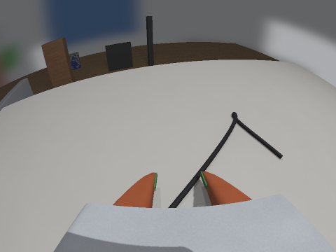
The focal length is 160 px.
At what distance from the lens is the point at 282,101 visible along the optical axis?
0.304 meters

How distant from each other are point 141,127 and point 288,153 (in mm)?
227

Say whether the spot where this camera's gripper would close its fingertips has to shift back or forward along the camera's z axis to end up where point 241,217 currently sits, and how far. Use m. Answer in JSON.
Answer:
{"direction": "back", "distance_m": 0.101}

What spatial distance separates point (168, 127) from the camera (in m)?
0.231

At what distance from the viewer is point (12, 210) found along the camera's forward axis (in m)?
0.107

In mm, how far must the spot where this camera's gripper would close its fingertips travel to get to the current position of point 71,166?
136

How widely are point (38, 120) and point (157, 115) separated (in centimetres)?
25.2

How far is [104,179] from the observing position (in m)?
0.161

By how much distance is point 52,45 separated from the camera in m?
1.068

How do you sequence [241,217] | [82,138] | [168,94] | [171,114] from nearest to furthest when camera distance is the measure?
[241,217] < [82,138] < [171,114] < [168,94]

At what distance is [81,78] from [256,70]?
249.7 centimetres

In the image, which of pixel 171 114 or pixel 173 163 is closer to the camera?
pixel 173 163

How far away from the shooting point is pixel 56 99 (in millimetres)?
314

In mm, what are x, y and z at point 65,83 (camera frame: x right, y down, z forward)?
(-1057, -436, 1348)

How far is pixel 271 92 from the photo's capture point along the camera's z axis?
335 mm

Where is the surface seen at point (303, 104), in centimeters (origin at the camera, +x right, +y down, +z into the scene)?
(35.6, -5.8, 30.2)

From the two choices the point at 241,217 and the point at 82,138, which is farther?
the point at 82,138

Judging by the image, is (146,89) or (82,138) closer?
(82,138)

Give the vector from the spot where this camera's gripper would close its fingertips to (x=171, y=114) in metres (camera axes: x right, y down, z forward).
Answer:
(-0.006, -0.067, 0.104)

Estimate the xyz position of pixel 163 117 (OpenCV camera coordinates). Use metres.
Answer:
(-0.007, -0.014, 0.251)

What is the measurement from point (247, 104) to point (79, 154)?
0.307 metres

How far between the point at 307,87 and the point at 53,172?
0.717 m

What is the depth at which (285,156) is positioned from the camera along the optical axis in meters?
0.180

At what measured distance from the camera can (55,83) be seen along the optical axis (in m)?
1.297

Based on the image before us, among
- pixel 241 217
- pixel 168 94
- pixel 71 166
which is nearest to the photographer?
pixel 241 217

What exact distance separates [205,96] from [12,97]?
121.9 centimetres
